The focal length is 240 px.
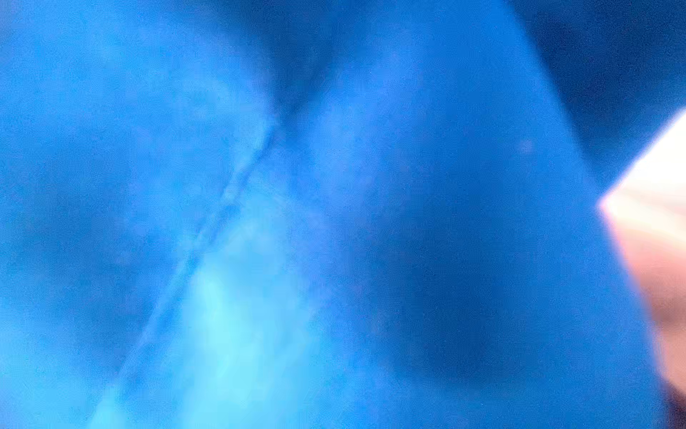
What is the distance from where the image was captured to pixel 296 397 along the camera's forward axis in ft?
0.168

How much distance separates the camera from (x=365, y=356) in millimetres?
53

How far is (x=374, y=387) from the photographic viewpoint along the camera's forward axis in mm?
48

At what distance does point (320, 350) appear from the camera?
2.11 inches

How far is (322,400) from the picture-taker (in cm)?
5.1

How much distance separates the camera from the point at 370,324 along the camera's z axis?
0.056m

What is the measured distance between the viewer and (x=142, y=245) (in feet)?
0.165

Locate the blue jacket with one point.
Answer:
[334, 222]
